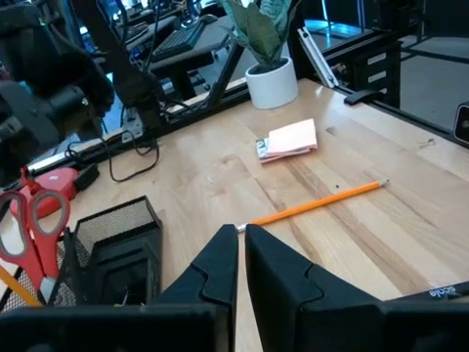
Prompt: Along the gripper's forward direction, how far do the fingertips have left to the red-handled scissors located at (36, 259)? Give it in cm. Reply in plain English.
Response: Counting only the direction the gripper points, the red-handled scissors located at (36, 259) is ahead of the jaw tips by 14.7 centimetres.

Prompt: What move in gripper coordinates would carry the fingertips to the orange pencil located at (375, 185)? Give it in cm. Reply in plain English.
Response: The TCP reaches the orange pencil located at (375, 185) after a tool-frame translation of 18.2 centimetres right, 7.4 centimetres down and 24.3 centimetres forward.

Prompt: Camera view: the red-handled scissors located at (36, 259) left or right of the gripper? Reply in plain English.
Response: For alignment with the red-handled scissors located at (36, 259), the direction of travel is left.

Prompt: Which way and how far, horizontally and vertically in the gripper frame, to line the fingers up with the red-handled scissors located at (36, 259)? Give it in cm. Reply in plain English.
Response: To center the red-handled scissors located at (36, 259) on the tool axis, the gripper moves 16.6 centimetres left and 11.0 centimetres down.

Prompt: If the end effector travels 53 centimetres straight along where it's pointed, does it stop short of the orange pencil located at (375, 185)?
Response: no

